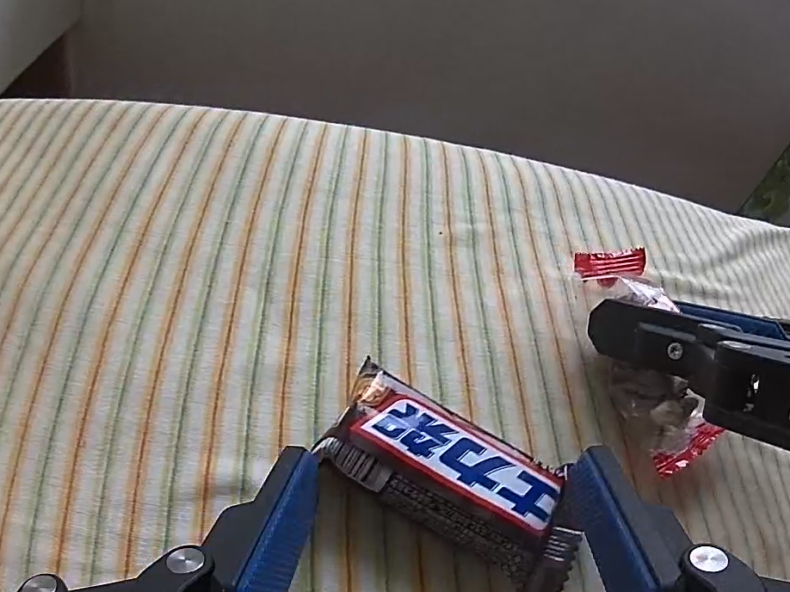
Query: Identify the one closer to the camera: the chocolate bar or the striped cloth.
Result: chocolate bar
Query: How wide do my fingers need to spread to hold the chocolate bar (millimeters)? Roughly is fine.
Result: 29
